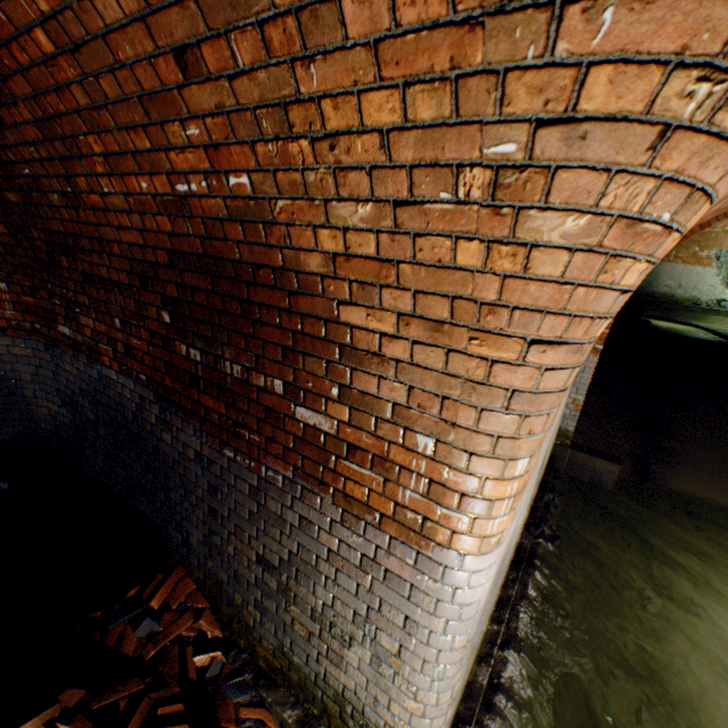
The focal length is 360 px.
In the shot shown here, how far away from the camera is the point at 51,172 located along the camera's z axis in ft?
7.39

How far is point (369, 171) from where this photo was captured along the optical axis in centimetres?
109

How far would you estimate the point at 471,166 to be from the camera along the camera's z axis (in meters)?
0.93

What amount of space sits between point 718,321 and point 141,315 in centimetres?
1833

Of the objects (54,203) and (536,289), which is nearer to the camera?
(536,289)

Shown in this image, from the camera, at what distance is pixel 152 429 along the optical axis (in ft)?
9.04

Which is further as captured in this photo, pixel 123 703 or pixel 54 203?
pixel 54 203

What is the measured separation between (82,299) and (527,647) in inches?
187

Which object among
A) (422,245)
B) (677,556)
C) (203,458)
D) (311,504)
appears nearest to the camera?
(422,245)

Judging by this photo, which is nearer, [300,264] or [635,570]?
[300,264]

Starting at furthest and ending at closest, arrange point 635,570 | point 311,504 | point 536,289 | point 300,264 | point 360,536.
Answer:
point 635,570 → point 311,504 → point 360,536 → point 300,264 → point 536,289

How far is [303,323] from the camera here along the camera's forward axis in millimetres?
1604

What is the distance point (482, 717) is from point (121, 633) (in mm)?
2564

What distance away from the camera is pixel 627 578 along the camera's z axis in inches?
170

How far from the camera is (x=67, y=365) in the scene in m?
3.49

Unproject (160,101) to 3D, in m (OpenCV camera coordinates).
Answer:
(-0.76, -0.98, 1.36)

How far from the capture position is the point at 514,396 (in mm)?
1212

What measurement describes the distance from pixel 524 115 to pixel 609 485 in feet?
21.3

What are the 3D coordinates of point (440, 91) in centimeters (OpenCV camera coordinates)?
(18, -64, 86)

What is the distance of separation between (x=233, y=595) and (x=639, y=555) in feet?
17.1

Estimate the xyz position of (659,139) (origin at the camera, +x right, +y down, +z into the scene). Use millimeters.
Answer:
(620, -472, 765)

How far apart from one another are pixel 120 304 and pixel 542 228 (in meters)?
2.74

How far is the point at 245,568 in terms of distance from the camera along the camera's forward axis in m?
2.39
